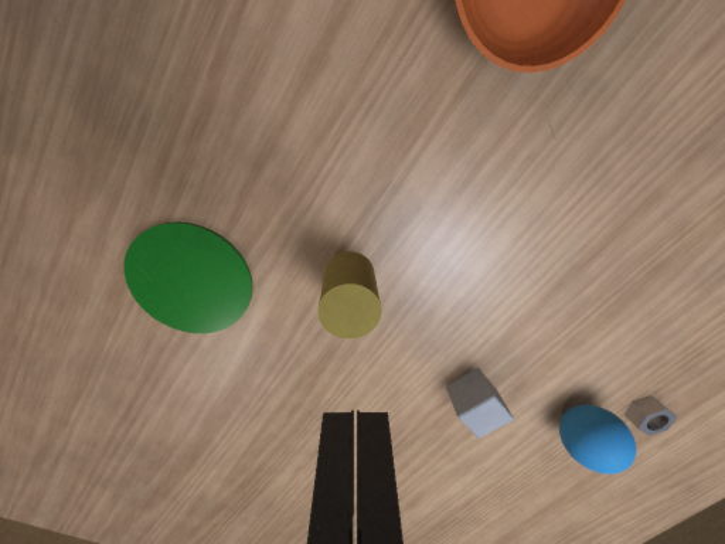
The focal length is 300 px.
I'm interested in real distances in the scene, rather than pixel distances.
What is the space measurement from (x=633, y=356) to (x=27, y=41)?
19.83 inches

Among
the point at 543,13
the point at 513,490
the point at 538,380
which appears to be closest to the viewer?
the point at 543,13

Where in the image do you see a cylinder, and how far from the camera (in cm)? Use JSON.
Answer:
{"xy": [349, 296], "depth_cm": 17.7}

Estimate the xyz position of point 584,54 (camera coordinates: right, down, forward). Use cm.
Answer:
(13.5, -13.3, 18.1)

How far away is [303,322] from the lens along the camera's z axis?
0.817 ft

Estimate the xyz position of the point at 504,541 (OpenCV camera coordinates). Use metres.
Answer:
(0.192, 0.363, 0.399)

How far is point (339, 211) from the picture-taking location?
0.213m

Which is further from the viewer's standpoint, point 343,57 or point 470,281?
point 470,281

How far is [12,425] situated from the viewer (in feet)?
0.926

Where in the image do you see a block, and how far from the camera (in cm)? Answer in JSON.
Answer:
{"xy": [479, 403], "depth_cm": 24.7}

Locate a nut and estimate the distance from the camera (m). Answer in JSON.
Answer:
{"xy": [647, 411], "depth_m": 0.289}

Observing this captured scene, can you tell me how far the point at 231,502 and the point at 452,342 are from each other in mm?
317

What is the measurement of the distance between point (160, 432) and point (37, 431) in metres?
0.115

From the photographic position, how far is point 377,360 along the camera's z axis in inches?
10.56

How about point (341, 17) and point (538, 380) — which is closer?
point (341, 17)

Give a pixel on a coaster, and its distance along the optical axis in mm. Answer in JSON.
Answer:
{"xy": [189, 278], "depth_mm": 225}

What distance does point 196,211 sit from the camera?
0.687 ft

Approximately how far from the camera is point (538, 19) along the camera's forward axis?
6.69 inches

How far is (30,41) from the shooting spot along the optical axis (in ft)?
0.552

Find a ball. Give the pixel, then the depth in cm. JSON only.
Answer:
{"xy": [598, 439], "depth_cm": 25.7}

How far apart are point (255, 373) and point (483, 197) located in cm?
24.1

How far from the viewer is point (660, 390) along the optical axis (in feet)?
0.975
